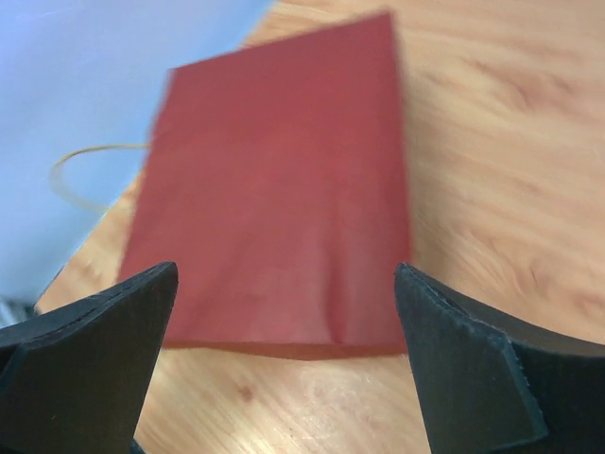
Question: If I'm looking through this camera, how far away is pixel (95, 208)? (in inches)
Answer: 23.5 inches

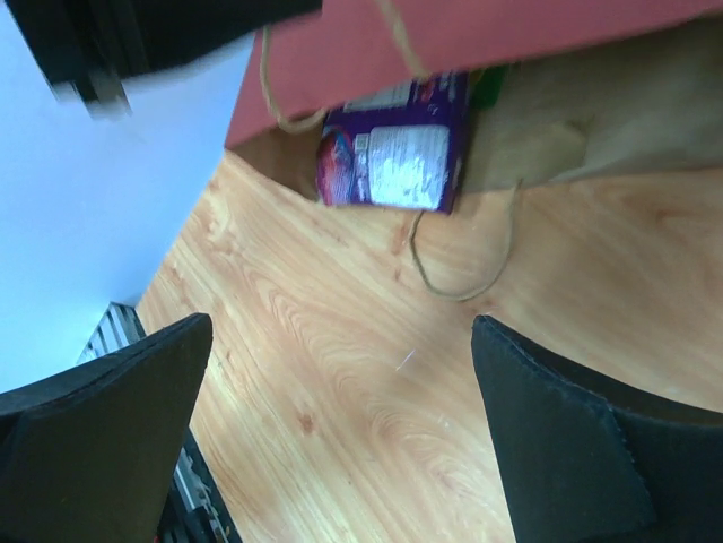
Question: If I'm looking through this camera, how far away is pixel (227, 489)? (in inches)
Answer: 15.5 inches

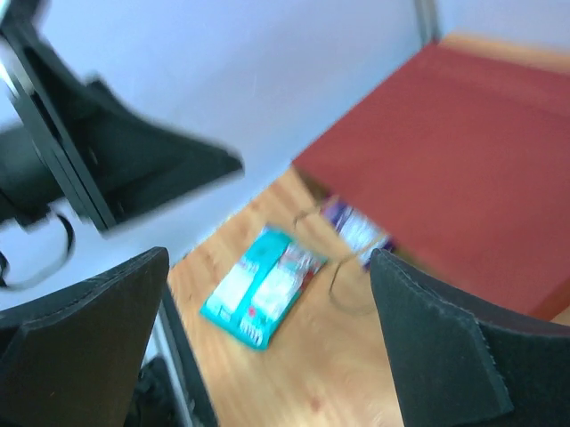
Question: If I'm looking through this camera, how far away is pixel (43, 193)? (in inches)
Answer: 8.2 inches

